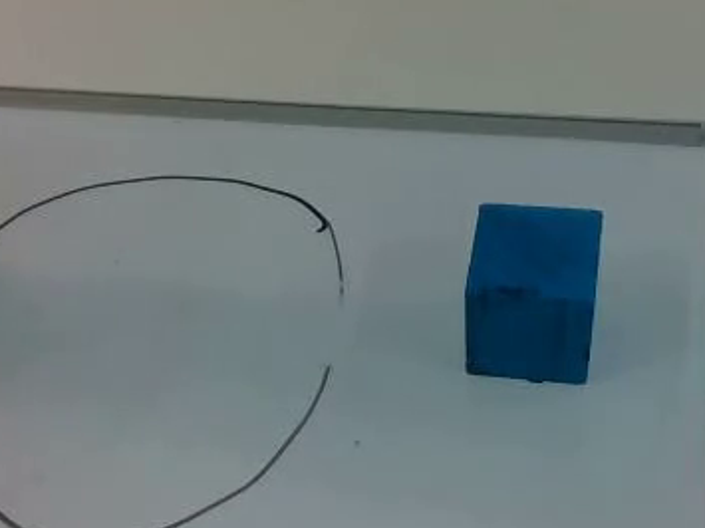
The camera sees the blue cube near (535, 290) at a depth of 440 mm.
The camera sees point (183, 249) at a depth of 553 mm.
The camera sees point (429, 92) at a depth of 624 mm.
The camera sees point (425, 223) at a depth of 546 mm.
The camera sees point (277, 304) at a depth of 520 mm.
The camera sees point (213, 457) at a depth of 465 mm.
